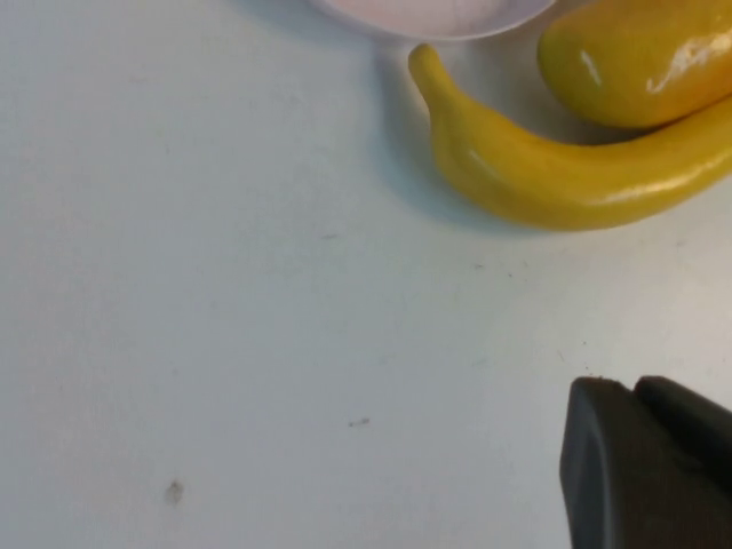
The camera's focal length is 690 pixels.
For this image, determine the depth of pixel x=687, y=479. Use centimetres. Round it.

8 centimeters

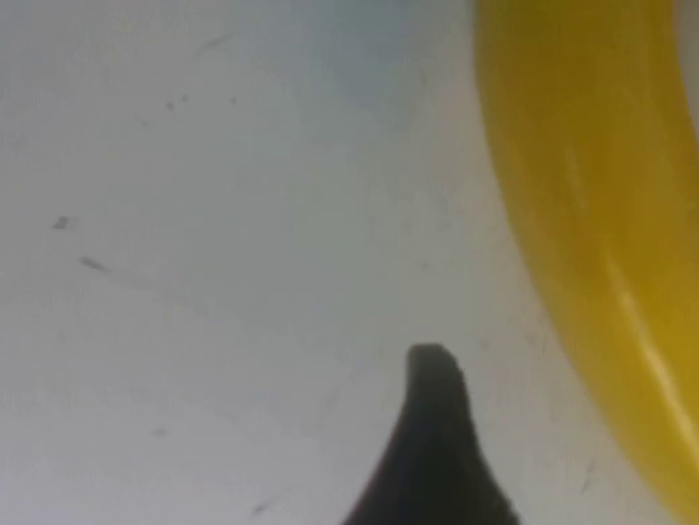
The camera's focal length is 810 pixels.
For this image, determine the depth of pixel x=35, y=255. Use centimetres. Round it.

19 centimeters

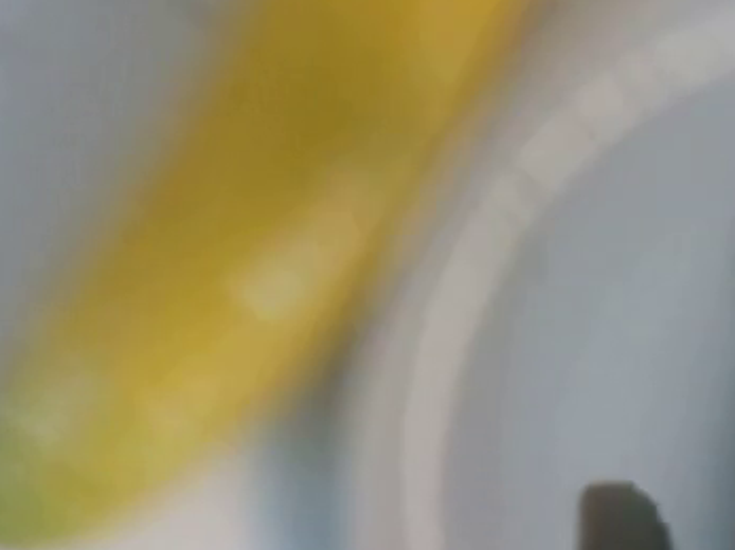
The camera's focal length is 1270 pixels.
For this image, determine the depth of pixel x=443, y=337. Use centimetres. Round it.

23 centimeters

